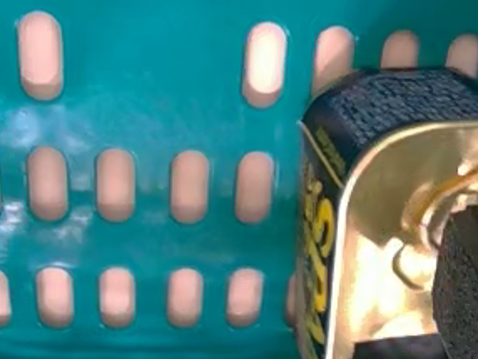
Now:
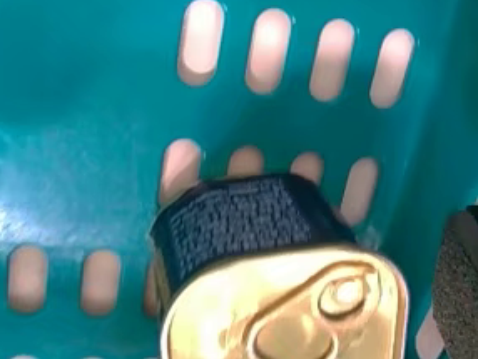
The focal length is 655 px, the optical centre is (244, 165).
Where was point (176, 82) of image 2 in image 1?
out of view
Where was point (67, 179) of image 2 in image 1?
[148, 74]
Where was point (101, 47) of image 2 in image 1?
out of view
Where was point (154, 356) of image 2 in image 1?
[250, 265]
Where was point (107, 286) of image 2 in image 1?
[197, 189]
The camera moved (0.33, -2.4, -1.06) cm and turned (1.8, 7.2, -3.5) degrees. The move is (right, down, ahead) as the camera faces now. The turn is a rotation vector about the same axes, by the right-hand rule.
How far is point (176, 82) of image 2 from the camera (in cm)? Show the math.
Match in image 1: out of view, so can't triangulate
Depth ≈ 17.0 cm
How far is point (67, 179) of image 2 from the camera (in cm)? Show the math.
Match in image 1: (148, 74)
Lens distortion: small
Without the rotation = (148, 74) rotated by (-1.8, -7.2, 3.5) degrees = (68, 84)
Parallax in y = 84 − 179 = -95 px
Pixels from centre = 84 − 165 = -81 px
Depth = (focal length × move down − pixels from centre × move ahead) / parallax = (655 × (-2.4) − (-81) × (-1.06)) / (-95) = (-1572 − 85.86) / (-95) = -1657.86 / (-95) = 17.5 cm
